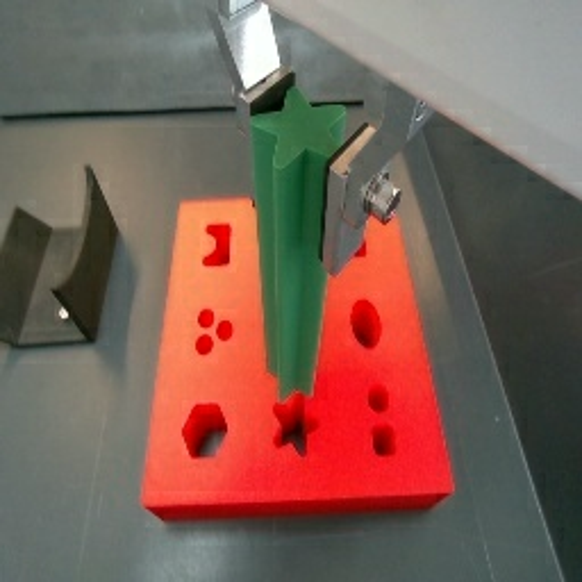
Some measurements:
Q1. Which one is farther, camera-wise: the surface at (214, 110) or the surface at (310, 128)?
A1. surface at (214, 110)

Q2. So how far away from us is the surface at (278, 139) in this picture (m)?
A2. 0.123

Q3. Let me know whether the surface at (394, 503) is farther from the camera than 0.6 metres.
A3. no

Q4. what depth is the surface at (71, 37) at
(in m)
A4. 0.511

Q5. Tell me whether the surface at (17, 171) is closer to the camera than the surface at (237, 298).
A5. no

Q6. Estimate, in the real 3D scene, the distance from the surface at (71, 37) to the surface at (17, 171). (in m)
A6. 0.168

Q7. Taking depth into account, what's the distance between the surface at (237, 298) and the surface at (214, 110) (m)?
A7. 0.297

